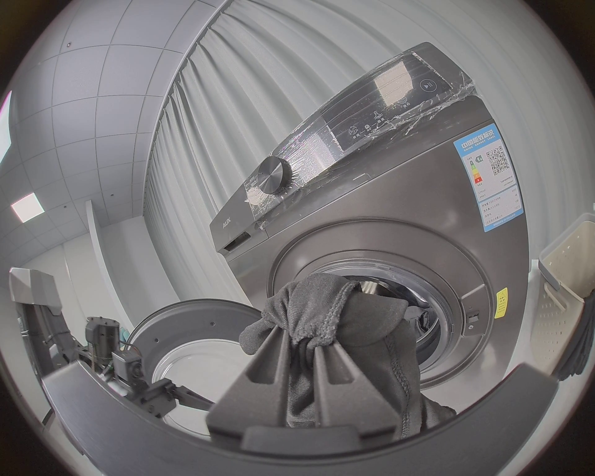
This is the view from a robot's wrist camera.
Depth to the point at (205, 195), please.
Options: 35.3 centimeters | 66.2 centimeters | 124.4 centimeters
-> 124.4 centimeters
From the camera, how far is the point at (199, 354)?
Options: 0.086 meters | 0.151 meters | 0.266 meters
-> 0.266 meters
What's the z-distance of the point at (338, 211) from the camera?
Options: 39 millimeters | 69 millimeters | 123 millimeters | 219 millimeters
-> 219 millimeters
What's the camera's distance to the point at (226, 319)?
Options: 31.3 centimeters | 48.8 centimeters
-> 31.3 centimeters
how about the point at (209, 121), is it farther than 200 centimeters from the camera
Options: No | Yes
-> No
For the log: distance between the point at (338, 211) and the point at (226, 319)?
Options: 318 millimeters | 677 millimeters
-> 318 millimeters
